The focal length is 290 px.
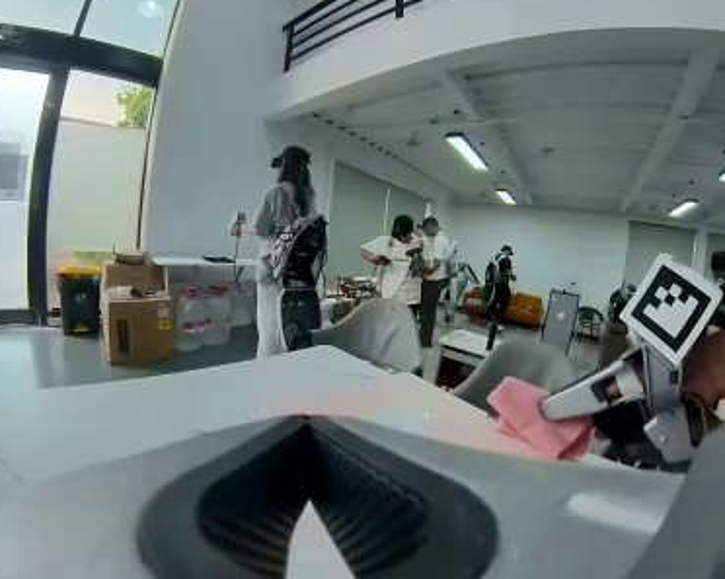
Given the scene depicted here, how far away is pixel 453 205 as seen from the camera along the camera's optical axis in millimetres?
6012

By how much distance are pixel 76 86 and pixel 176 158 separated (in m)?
1.181

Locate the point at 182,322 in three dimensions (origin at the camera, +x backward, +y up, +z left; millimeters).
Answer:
(-1961, -270, 1351)

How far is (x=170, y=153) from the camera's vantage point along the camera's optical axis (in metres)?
2.102

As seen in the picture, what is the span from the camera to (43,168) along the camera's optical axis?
1.425m

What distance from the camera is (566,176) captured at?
13.289 ft

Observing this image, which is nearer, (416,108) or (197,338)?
(197,338)

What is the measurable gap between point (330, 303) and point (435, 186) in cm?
325.0

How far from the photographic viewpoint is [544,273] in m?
5.112

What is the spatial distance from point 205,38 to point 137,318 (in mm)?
2733

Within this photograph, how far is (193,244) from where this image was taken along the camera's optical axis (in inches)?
95.79

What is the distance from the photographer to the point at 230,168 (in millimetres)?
2566

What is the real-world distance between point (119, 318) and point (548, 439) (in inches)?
85.00

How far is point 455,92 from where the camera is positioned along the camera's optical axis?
2097 mm

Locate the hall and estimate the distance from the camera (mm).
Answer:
[295, 248], 1547 mm

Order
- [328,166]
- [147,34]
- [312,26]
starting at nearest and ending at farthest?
[147,34] < [312,26] < [328,166]

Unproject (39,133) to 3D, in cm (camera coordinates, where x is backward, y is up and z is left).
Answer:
(-132.3, 128.3, 256.7)

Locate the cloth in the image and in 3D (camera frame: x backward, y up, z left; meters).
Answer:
[533, 418], at (-0.289, -0.134, -0.182)
